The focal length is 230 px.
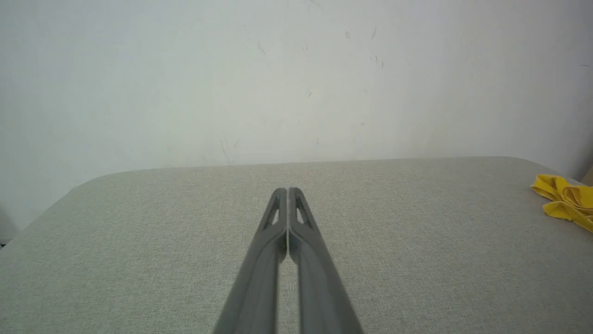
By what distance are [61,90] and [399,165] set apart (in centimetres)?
79.9

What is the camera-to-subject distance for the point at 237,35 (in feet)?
1.690

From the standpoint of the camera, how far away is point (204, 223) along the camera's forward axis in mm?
318

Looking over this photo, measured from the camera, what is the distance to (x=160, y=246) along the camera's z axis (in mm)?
283

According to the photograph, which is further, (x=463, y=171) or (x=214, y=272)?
(x=463, y=171)

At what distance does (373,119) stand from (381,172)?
0.784 feet

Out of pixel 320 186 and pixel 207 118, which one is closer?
pixel 320 186

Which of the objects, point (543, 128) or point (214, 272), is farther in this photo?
point (543, 128)

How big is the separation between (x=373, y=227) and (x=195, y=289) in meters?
0.223

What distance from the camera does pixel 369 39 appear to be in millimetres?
545

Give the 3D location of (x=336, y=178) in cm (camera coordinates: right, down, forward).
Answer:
(7.6, 3.4, 42.6)

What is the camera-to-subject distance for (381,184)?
40.6 cm

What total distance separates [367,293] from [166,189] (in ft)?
1.175

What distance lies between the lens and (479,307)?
216 millimetres

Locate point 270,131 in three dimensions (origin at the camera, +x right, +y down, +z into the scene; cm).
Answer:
(-6.7, -8.0, 62.4)

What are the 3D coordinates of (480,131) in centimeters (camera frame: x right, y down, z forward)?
(57.0, -8.9, 69.0)

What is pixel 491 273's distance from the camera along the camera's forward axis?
0.245 meters

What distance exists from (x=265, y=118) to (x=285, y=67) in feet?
0.450

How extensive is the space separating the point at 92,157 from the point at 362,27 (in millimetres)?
776

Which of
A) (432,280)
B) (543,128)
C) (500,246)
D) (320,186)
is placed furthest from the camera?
(543,128)

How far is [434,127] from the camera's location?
66.8 centimetres

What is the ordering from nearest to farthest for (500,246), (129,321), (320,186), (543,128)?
(129,321)
(500,246)
(320,186)
(543,128)

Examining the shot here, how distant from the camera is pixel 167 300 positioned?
8.75 inches
